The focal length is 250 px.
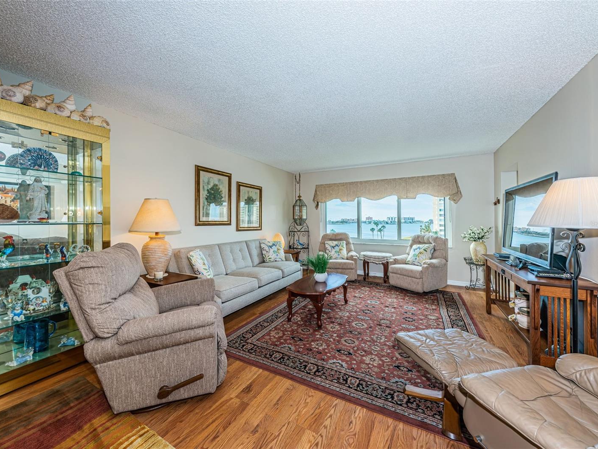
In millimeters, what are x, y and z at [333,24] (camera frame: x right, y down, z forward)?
(201, -1204, 1507)

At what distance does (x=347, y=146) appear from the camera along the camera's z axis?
4000mm

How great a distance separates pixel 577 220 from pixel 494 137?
2.64 meters

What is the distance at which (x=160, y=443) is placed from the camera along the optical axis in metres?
1.36

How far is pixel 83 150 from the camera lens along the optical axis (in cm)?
218

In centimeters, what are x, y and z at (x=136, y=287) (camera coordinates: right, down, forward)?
(-134, 51, 198)

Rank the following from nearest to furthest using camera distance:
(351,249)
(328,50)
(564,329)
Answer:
(328,50)
(564,329)
(351,249)

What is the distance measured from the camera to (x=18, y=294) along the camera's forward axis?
1.83m

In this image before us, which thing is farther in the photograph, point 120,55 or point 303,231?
point 303,231

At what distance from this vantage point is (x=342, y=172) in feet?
18.9

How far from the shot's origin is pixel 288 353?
7.57ft

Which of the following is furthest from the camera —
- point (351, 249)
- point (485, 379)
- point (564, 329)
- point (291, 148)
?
point (351, 249)

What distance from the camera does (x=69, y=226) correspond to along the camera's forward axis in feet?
6.89

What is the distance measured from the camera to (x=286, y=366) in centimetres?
211

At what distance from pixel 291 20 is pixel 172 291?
7.33 ft

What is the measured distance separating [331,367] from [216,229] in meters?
2.81

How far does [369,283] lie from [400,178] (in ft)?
7.27

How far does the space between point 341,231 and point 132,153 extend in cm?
438

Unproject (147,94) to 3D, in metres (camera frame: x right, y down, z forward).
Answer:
(-1.46, -1.24, 2.31)

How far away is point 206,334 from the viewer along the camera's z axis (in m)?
1.61

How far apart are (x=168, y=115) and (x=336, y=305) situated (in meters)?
3.23

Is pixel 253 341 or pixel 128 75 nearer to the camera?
pixel 128 75

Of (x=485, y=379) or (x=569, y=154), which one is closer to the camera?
(x=485, y=379)
